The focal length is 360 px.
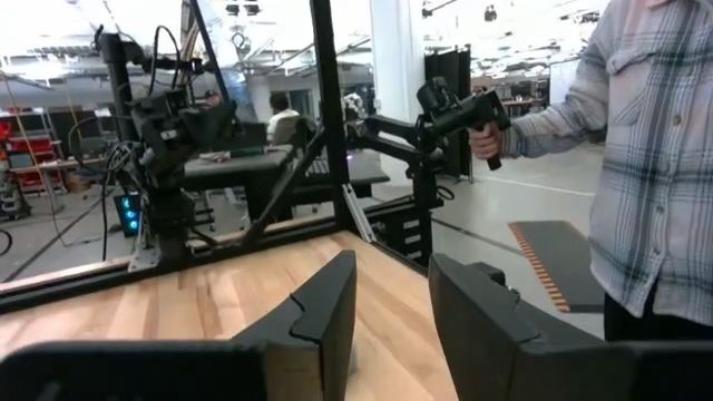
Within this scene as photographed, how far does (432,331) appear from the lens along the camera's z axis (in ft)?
1.278

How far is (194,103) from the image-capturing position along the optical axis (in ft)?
1.819

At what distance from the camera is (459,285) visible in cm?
8.2

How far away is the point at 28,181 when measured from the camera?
139.94 inches

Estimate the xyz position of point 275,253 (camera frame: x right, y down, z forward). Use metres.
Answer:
(-0.144, 0.085, 0.619)

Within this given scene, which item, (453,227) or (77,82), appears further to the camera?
(77,82)

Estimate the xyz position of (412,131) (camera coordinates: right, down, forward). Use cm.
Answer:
(13.4, -18.1, 90.8)

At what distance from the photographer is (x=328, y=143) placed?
784 mm

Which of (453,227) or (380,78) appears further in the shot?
(380,78)

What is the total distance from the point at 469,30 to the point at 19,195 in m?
4.856

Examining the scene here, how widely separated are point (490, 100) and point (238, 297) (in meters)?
0.542

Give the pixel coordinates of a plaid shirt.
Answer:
(657,167)

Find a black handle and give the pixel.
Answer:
(474, 110)

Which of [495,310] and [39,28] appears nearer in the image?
[495,310]

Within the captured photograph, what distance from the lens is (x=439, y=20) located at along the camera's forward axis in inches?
150.63

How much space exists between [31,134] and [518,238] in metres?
4.318

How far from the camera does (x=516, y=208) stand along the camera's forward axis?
114.01 inches

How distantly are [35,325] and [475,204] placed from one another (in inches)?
116.30

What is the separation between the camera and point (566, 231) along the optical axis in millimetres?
2393
